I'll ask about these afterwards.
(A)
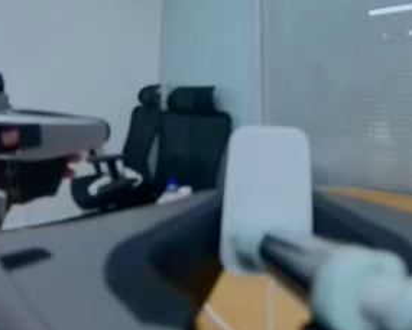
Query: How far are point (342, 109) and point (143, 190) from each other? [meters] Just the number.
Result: 1.36
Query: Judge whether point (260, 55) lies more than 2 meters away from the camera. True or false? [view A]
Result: false
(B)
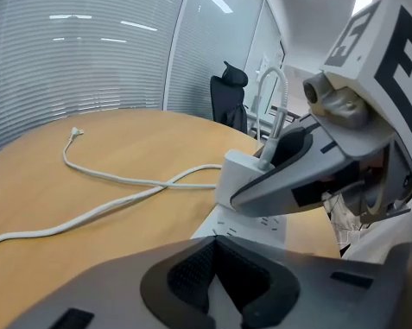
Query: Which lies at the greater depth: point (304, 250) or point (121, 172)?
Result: point (121, 172)
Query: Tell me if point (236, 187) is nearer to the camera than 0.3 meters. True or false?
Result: true
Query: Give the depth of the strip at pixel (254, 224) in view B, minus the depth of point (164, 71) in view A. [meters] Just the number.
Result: -1.57
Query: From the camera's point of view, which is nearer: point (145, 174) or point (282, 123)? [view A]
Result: point (282, 123)
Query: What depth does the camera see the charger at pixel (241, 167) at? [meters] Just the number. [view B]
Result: 0.12
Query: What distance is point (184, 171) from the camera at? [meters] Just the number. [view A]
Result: 1.30
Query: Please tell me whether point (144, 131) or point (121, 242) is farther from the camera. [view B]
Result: point (144, 131)
